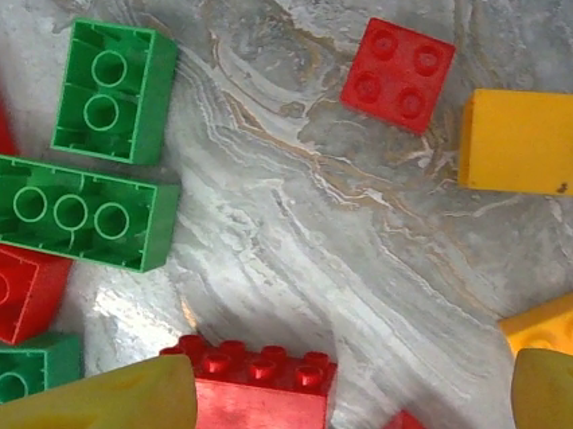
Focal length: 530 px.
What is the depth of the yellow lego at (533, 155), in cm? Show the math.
True span ~ 3.1 cm
Opposite edges: (531, 192), (537, 91)
Span in the image = sqrt((537 - 531)**2 + (192 - 91)**2) = 101 px
Distance = focal length * true span / span in the image = 530 * 3.1 / 101 = 16.3 cm
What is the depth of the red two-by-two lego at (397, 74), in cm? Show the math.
True span ~ 3.2 cm
Opposite edges: (380, 119), (414, 31)
Span in the image = sqrt((414 - 380)**2 + (119 - 31)**2) = 94 px
Distance = focal length * true span / span in the image = 530 * 3.2 / 94 = 18.0 cm
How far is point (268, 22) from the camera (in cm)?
20.4
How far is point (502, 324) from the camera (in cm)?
19.0
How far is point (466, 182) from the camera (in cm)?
16.9
